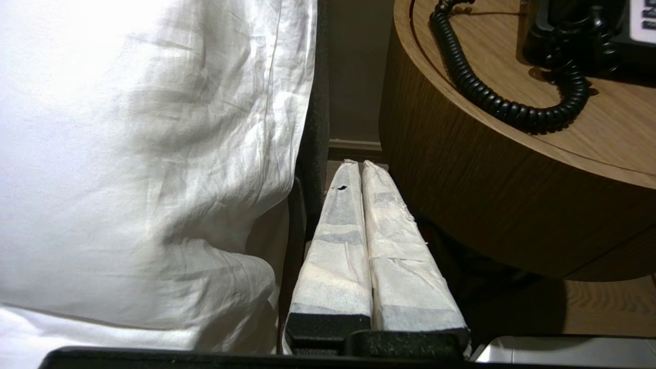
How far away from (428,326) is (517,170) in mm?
231

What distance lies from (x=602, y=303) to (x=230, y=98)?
94.6 cm

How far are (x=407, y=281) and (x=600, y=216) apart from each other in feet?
0.84

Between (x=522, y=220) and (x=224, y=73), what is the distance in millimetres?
278

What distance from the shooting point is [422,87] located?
292 millimetres

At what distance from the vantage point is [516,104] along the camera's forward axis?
250 mm

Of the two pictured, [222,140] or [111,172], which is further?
[222,140]

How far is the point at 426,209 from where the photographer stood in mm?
393

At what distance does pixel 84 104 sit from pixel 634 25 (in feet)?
1.29

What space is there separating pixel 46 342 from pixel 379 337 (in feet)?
0.70

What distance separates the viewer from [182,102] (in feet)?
0.68

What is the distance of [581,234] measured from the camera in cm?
28.0

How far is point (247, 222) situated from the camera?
26.7 cm

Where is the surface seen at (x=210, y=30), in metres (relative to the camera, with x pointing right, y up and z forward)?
(-0.082, 0.109, 0.228)

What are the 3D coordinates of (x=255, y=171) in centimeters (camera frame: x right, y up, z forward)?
(-5.4, 1.2, 24.5)

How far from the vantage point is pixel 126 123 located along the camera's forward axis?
0.18m

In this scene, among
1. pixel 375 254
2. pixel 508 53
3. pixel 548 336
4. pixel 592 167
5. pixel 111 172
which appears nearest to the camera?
pixel 375 254

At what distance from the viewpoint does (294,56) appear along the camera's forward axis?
0.877 feet

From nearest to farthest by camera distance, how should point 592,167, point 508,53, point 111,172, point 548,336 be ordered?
1. point 111,172
2. point 592,167
3. point 508,53
4. point 548,336

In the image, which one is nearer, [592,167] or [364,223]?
[364,223]

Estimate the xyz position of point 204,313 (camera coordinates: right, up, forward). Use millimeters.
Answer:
(-77, -77, 203)

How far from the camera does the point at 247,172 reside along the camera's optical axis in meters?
0.24
